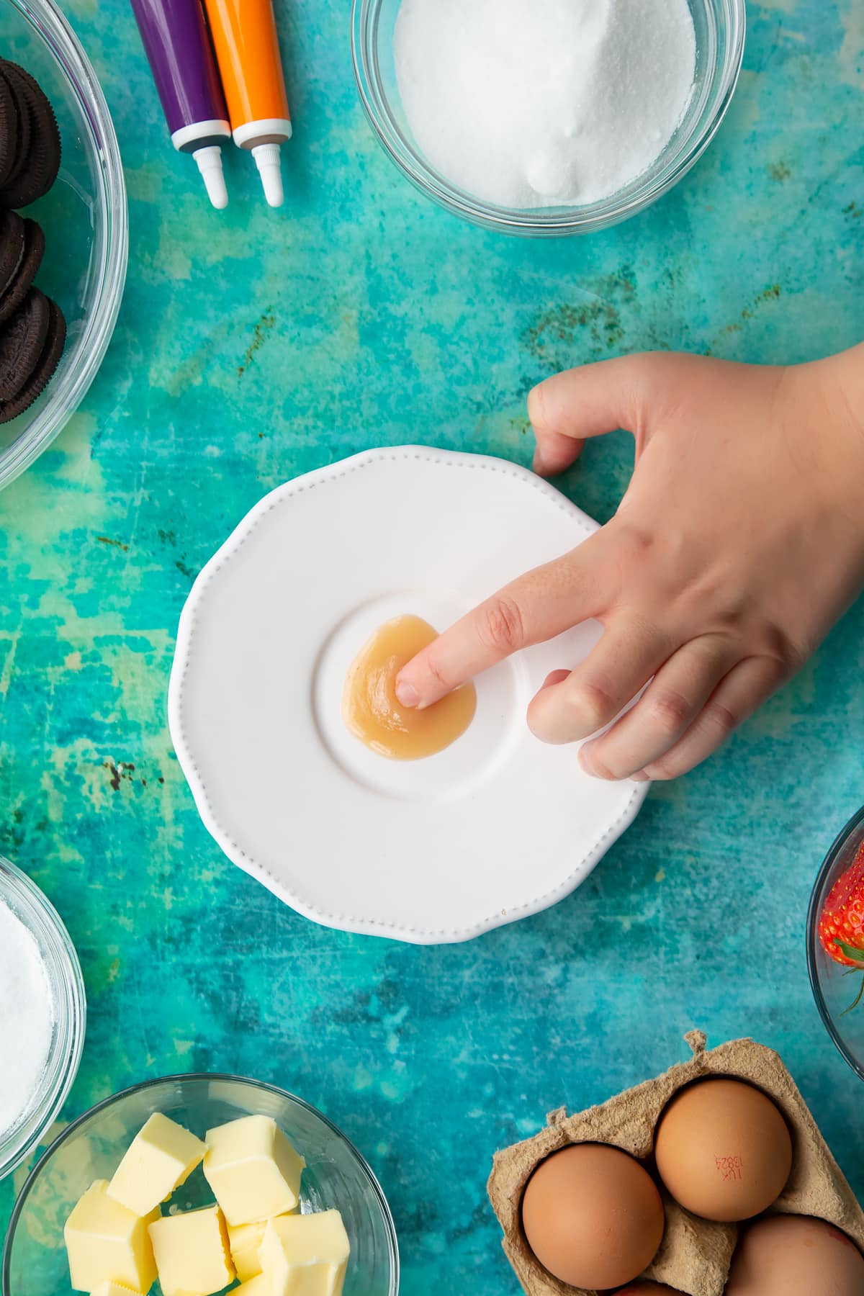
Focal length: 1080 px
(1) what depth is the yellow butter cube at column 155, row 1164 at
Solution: Its depth is about 33.0 centimetres.
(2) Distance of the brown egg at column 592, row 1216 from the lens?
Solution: The camera is 31.3 centimetres from the brown egg at column 592, row 1216.
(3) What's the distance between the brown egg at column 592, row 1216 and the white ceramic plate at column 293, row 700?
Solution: roughly 17.6 centimetres
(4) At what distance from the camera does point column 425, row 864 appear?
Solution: Somewhere near 34.6 centimetres.
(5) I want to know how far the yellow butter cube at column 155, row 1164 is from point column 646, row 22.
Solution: It comes to 37.2 centimetres.
